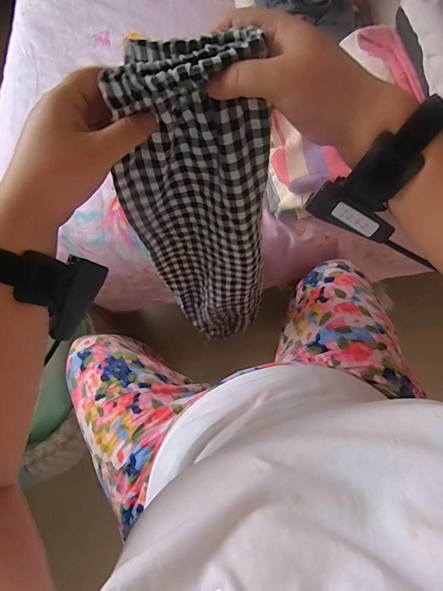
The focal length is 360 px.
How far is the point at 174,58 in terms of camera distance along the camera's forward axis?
0.247 metres

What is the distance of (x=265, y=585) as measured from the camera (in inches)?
6.64

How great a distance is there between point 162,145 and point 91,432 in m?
0.410

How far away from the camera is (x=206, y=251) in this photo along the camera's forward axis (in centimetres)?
47.7

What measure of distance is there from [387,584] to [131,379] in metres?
0.440

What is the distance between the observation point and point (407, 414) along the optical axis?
235 millimetres

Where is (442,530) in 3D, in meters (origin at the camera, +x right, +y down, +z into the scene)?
(0.109, 0.115, 0.177)

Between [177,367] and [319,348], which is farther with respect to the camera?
[177,367]

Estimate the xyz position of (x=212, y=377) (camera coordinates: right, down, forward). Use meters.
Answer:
(-0.032, 0.282, 1.230)

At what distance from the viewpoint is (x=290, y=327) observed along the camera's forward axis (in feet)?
2.092

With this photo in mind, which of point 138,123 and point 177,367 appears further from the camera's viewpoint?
point 177,367

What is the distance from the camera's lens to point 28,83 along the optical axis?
81.4 cm

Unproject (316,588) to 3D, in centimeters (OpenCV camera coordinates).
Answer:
(4.5, 13.7, 16.8)

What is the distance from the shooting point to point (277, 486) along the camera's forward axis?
20.7 cm

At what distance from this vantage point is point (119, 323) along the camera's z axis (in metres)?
1.102

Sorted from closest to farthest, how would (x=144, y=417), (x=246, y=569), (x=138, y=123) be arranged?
(x=246, y=569), (x=138, y=123), (x=144, y=417)

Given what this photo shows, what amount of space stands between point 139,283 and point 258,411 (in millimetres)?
495

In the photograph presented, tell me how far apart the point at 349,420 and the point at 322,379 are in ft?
0.473

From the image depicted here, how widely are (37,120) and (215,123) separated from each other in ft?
0.416

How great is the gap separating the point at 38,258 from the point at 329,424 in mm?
231

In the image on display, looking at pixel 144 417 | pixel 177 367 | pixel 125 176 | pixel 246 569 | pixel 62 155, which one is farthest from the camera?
pixel 177 367

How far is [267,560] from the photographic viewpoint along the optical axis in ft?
0.581

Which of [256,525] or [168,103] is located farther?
[168,103]
